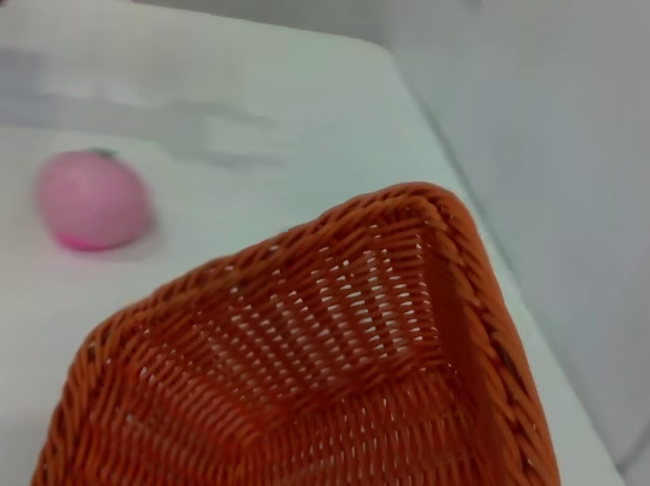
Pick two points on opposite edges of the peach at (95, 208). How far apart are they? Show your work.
True span ≈ 6.3 cm
Endpoints: (80, 150), (106, 251)
Span in pixels = √((106 − 80)² + (251 − 150)²) = 104 px
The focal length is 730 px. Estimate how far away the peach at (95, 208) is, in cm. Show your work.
Depth = focal length × true span ÷ span in pixels = 730 × 6.3 ÷ 104 = 44.2 cm
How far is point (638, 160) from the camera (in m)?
0.43
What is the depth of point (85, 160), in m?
0.44
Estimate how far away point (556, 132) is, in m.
0.51
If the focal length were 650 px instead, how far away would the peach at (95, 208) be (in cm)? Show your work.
Depth = focal length × true span ÷ span in pixels = 650 × 6.3 ÷ 104 = 39.4 cm
